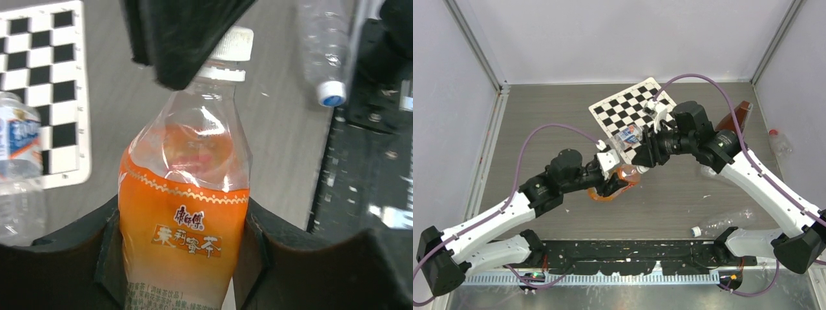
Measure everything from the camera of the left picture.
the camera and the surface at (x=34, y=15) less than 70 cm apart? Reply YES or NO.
YES
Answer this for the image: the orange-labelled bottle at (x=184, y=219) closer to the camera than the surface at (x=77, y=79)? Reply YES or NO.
YES
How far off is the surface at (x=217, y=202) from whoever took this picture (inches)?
3.6
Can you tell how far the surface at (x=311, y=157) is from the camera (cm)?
38.7
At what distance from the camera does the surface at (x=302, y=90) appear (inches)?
16.8
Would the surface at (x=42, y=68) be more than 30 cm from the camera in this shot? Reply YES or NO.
YES
